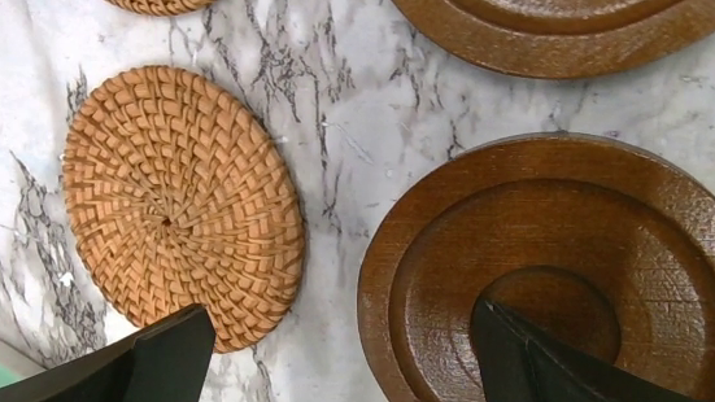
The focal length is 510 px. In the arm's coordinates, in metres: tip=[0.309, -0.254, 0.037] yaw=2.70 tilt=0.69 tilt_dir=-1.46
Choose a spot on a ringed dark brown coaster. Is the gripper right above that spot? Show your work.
Ringed dark brown coaster: at (585, 234)
Going straight down, the gripper lands at: (354, 303)
Error right in the image ≈ 0.063 m
Error up in the image ≈ 0.029 m
Image right, in the arm's axes = (cos(yaw), sin(yaw)) = (cos(2.70), sin(2.70)) = (-0.904, 0.427)
Image up, in the arm's axes = (-sin(yaw), cos(yaw)) = (-0.427, -0.904)
Move = error right · image right + error up · image up = 0.063 · (-0.904, 0.427) + 0.029 · (-0.427, -0.904) = (-0.069, 0.001) m
New position = tip + move = (0.309, -0.254) + (-0.069, 0.001) = (0.240, -0.253) m
Distance to move = √((-0.069)² + 0.001²) = 0.069 m
Lined up (within 0.02 m)? 0.069 ≥ 0.02, so no
